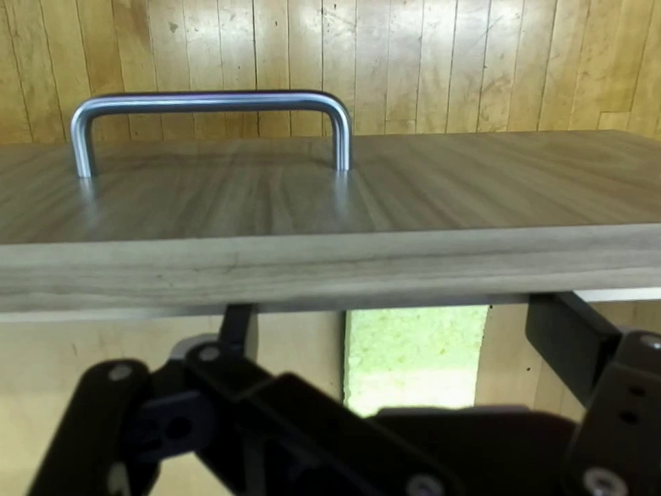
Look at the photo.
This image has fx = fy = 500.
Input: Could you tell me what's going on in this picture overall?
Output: A black gripper is reaching toward a wood-grain panel with a curved metal handle, which looks like the front of a drawer. Below the panel's edge is a pale wooden surface with a light yellow-green, sponge-like block on it. Worn yellowish wooden planks fill the top of the view.
Input: Please identify which of the surface at column 18, row 79 and the sponge at column 416, row 359 is nearest the camera. Reply in plain English.
Output: The nearer one is the sponge at column 416, row 359.
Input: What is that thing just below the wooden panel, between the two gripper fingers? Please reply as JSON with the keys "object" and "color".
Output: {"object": "sponge-like block", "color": "yellow-green"}
Input: Which one is farther, camera-wise: the surface at column 102, row 420 or the surface at column 39, row 369? Reply in plain English.
Output: The surface at column 39, row 369 sits farther back.
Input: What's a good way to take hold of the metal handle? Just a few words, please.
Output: Grasp the long straight bar.
